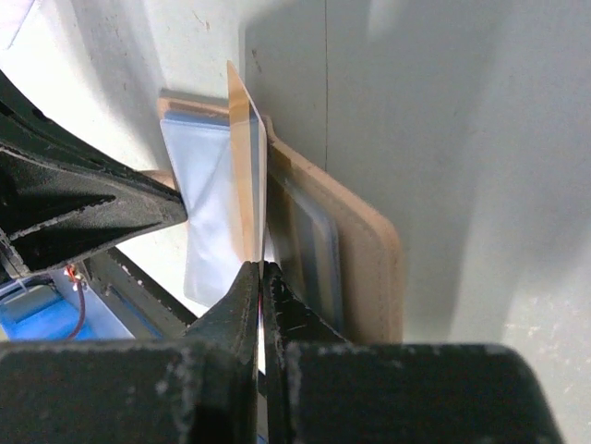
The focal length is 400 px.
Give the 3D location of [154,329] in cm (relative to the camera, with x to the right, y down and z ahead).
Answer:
(-13.4, 10.2, 36.6)

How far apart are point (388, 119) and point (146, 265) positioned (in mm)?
256

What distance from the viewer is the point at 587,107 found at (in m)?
0.080

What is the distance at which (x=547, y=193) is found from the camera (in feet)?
0.300

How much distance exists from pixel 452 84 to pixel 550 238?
4.2cm

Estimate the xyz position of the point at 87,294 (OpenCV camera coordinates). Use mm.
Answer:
(-292, 101, 531)

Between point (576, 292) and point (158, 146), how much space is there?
0.188 meters

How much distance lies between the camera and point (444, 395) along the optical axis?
0.107 feet

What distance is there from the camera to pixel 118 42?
0.622 feet

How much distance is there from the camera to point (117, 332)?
504mm

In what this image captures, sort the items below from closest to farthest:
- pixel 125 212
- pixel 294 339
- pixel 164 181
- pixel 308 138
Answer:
pixel 294 339
pixel 308 138
pixel 125 212
pixel 164 181

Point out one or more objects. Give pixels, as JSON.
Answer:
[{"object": "orange-yellow credit card", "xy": [245, 185]}]

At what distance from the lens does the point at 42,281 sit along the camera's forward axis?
765 millimetres

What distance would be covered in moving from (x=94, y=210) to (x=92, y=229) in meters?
0.013

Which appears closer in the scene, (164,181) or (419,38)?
(419,38)

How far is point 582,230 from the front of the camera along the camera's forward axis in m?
0.090

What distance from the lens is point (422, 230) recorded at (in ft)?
0.386

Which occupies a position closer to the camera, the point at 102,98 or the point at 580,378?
the point at 580,378
